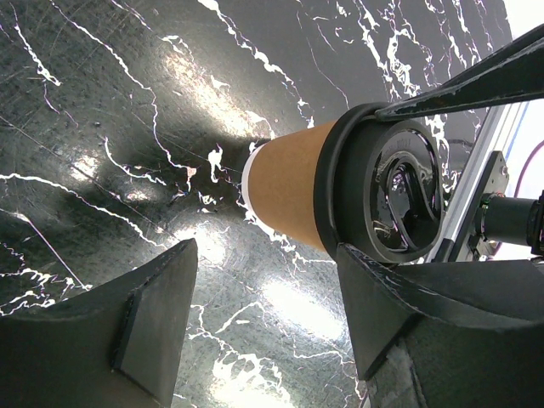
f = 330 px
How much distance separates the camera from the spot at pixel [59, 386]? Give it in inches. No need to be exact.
I'd estimate 2 in.
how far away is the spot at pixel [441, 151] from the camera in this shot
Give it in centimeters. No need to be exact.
39 cm from the camera.
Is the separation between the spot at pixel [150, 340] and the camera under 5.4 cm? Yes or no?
No.
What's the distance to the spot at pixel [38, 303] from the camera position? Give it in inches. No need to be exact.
That's 6 in.
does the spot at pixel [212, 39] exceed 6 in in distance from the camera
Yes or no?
Yes.
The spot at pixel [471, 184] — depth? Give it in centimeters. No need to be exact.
I'd say 45 cm.
